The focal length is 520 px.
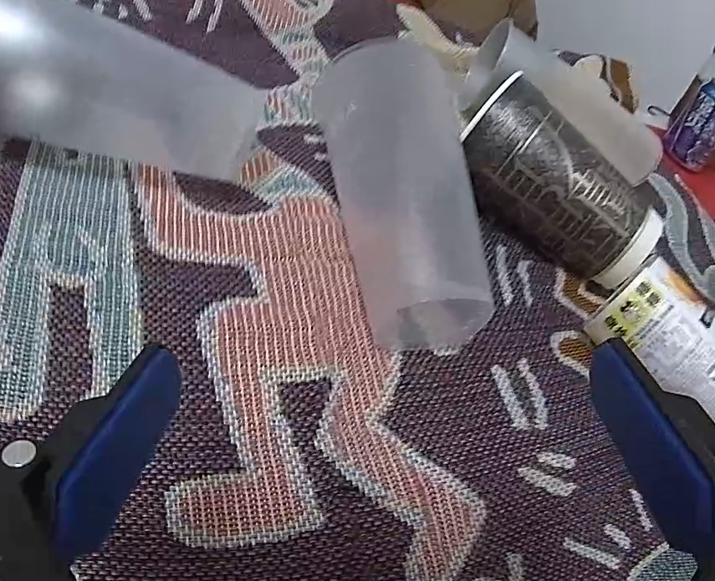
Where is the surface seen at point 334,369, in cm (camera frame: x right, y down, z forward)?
(-1.0, 3.5, 22.7)

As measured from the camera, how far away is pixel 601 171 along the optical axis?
0.280m

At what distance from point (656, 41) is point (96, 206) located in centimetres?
131.3

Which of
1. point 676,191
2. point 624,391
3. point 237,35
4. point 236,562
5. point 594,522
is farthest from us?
point 676,191

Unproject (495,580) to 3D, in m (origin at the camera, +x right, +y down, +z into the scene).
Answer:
(0.055, 0.124, 0.186)

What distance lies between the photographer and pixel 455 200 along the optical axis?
235 millimetres

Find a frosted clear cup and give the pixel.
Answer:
(404,200)

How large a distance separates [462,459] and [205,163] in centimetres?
19.3

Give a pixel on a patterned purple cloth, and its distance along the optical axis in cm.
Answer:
[249,417], 20.1 cm

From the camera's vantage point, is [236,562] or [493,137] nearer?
[236,562]

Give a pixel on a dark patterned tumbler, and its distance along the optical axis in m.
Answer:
(559, 183), 0.279 m

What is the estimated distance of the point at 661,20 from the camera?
38.97 inches

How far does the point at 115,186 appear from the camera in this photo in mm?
242

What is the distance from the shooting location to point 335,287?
254 millimetres

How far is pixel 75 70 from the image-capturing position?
20.1 cm

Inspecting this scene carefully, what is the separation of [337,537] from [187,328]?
0.107m

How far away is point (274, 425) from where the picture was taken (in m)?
0.203

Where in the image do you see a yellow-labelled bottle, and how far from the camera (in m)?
(684, 342), 0.232 m

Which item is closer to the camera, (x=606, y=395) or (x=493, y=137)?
(x=606, y=395)

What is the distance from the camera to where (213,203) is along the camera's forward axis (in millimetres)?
262

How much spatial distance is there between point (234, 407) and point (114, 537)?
7.4 cm
